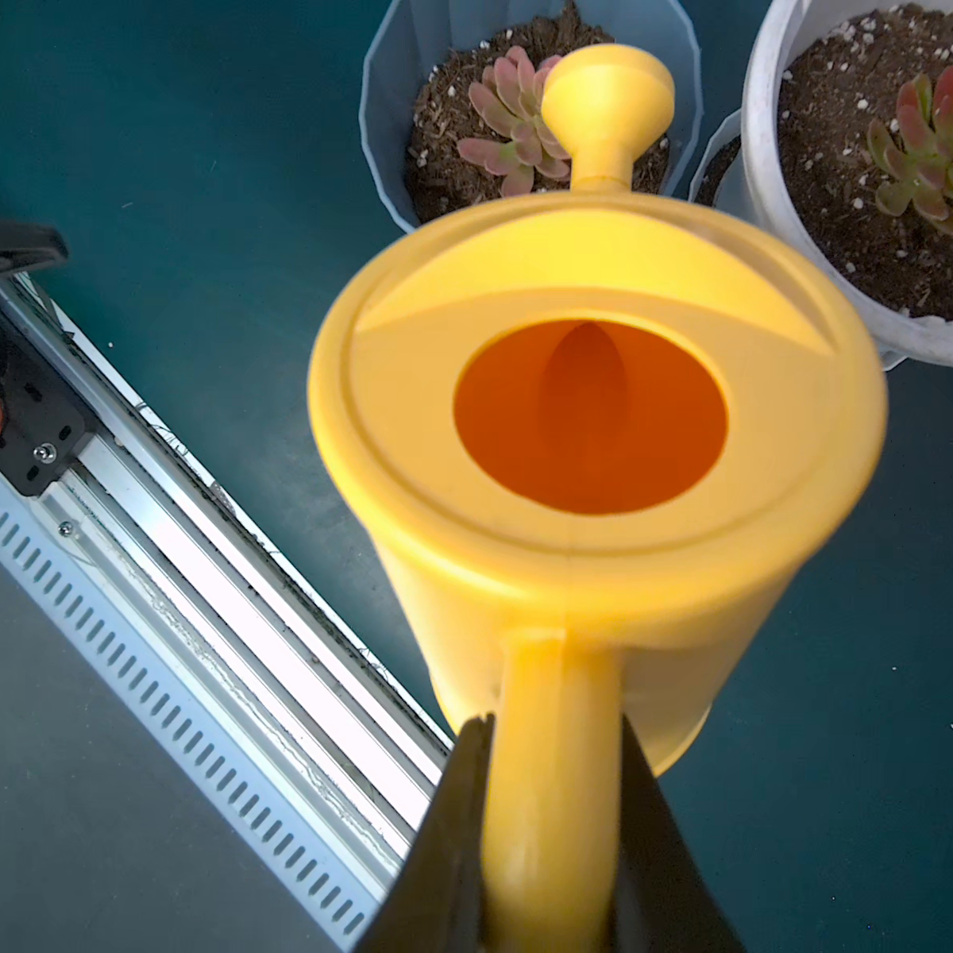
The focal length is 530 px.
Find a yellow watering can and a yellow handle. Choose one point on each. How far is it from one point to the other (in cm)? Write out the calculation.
Yellow watering can: at (584, 553), depth ≈ 6.7 cm
Yellow handle: at (553, 776), depth ≈ 6.1 cm
Difference across the image ≈ 2.3 cm
Depth difference = 6.7 − 6.1 = 0.6 cm
Straight-line distance = √(difference across the image² + depth difference²) = √(2.3² + 0.6²) = 2.4 cm
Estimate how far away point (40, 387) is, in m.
0.359
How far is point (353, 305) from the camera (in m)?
0.092
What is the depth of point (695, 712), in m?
0.102
